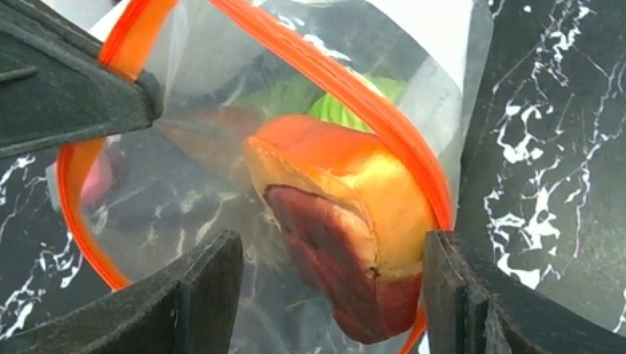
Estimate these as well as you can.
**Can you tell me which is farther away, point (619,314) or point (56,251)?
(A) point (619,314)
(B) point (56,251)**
(B)

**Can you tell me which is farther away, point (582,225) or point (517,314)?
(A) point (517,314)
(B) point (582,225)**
(B)

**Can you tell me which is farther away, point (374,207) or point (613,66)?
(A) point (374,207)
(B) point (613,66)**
(B)

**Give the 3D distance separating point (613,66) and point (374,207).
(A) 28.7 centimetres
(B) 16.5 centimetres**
(A)

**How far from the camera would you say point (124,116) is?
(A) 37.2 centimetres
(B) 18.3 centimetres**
(B)

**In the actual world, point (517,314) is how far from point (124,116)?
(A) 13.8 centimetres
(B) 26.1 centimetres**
(A)

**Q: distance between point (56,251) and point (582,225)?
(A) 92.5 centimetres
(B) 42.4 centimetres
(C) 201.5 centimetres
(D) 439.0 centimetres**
(B)

